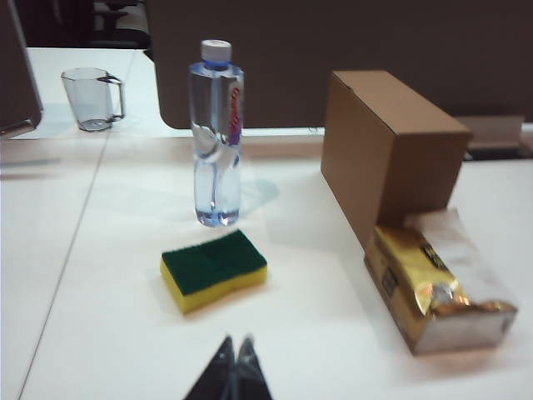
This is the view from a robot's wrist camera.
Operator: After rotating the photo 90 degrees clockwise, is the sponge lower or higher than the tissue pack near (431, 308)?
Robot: higher
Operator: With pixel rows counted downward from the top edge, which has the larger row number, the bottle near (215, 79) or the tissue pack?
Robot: the tissue pack
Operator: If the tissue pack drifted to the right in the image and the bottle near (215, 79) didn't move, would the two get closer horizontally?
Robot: no
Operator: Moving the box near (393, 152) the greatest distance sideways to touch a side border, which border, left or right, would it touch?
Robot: left
